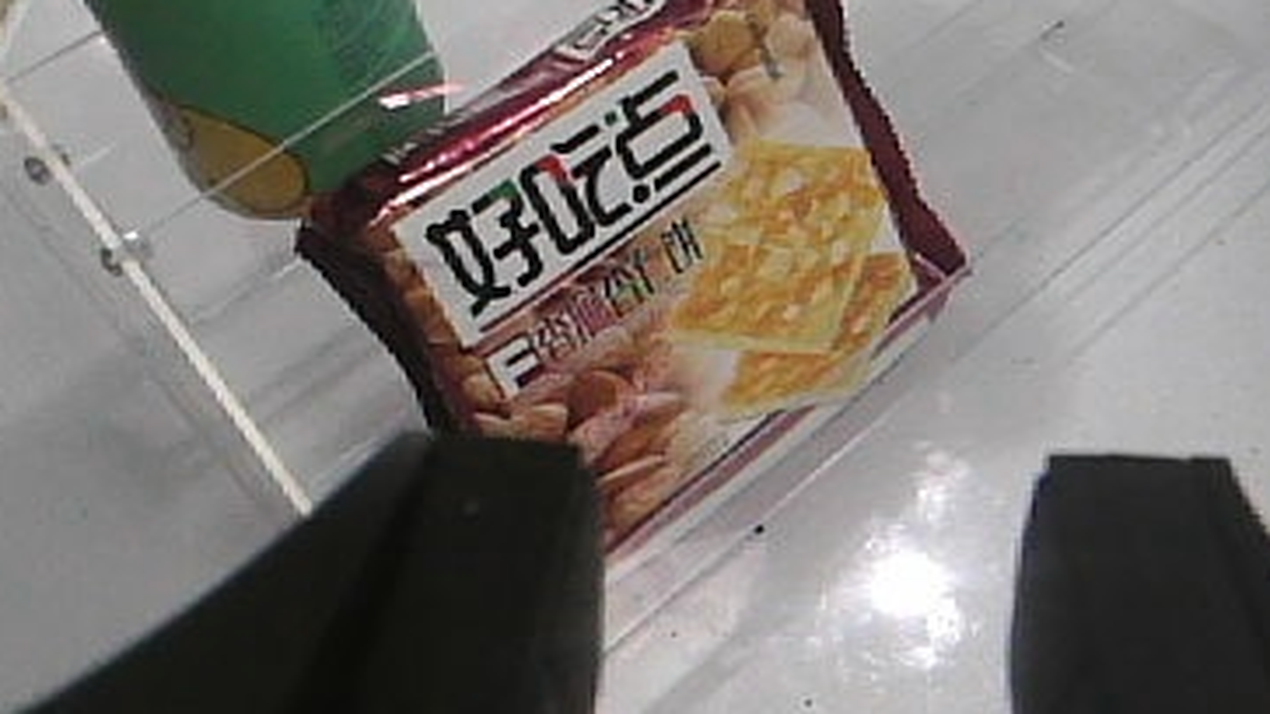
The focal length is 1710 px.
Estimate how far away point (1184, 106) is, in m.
0.535
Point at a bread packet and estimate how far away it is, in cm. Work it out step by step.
Pixel: (669, 243)
Opposite edges: (424, 408), (876, 101)
Apparent size = √((876 - 424)² + (408 - 101)²) = 546 px
True size ≈ 13.6 cm
Distance = focal length · true size / apparent size = 1710 · 13.6 / 546 = 42.6 cm
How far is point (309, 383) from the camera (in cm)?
51.2
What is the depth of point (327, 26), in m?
0.382
